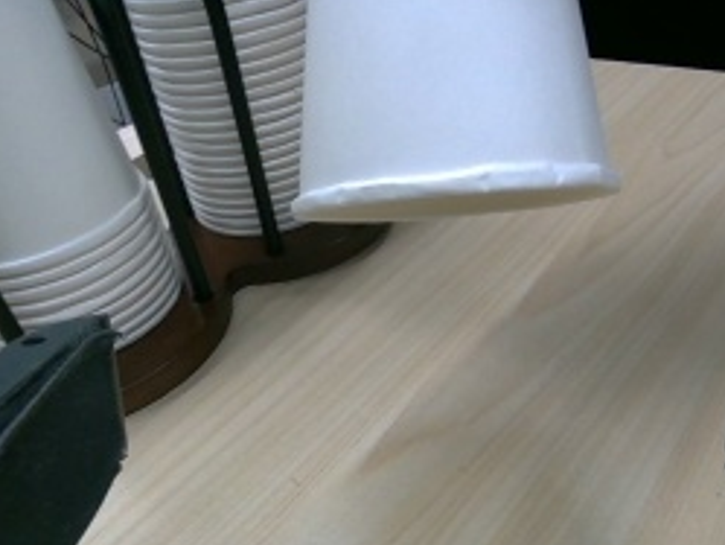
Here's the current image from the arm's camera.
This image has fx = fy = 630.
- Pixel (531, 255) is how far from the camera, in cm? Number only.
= 26.1
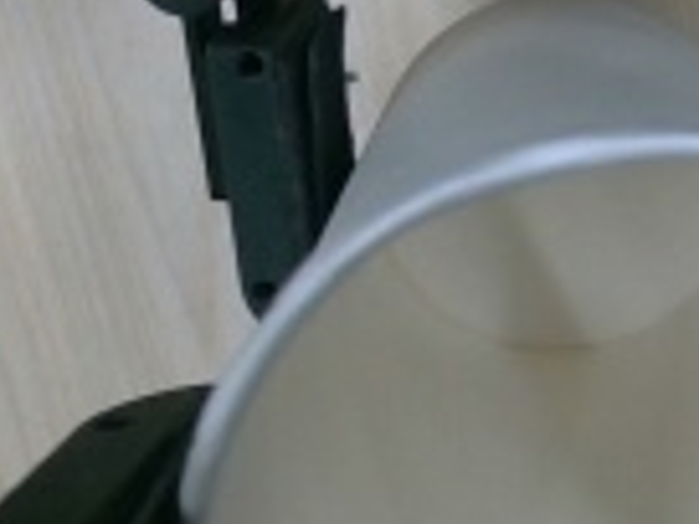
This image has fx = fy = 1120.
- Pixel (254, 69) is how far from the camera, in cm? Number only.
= 11.9
